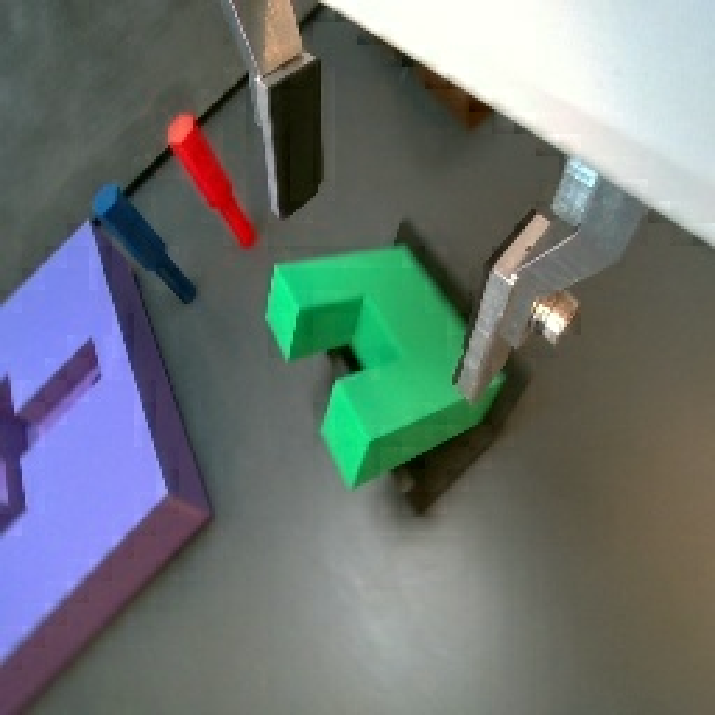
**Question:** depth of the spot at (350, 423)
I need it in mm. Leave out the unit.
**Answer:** 207

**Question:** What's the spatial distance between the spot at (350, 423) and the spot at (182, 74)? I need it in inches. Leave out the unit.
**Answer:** 15.5

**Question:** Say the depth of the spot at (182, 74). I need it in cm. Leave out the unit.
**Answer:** 45.7

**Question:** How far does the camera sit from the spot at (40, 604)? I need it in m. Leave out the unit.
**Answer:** 0.271

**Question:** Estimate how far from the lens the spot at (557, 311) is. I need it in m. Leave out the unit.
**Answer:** 0.107

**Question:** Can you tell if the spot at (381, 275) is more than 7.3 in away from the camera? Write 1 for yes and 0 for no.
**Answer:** 1

